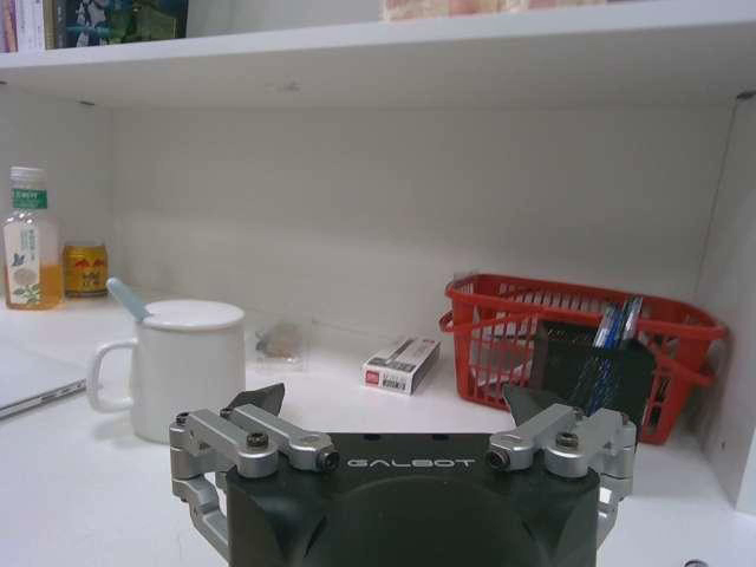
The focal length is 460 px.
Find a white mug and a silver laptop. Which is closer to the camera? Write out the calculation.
White mug: at (187, 347), depth ≈ 33.8 cm
Silver laptop: at (36, 378), depth ≈ 41.7 cm
Comparison: 33.8 < 41.7
Closer to the camera: white mug
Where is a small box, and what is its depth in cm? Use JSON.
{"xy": [397, 366], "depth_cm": 49.2}
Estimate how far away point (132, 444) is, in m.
0.343
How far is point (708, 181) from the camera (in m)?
0.495
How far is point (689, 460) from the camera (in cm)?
39.0
